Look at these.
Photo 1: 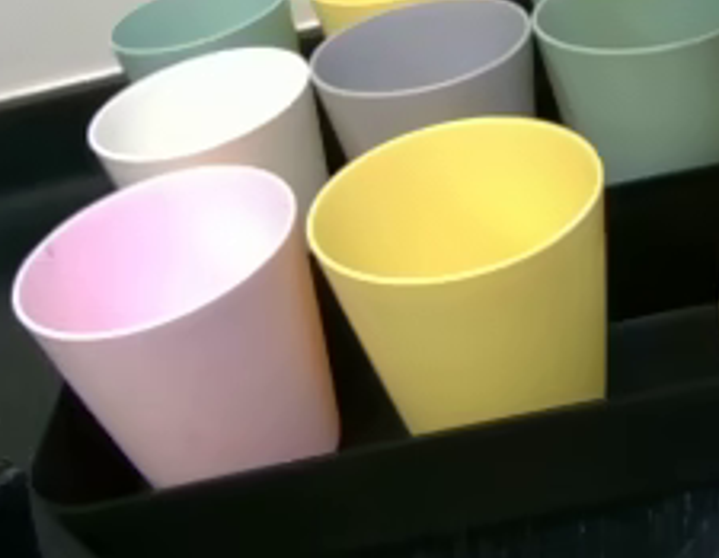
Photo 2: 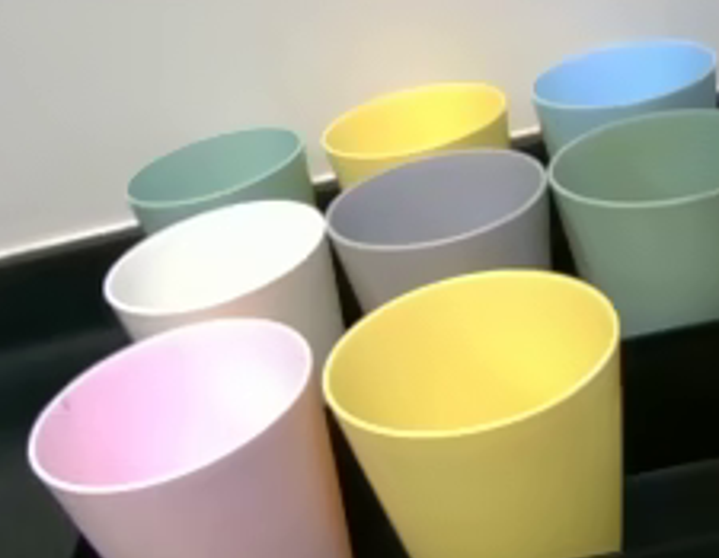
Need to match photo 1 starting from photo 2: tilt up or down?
down
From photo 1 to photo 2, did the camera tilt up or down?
up
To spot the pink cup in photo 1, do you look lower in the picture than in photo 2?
no
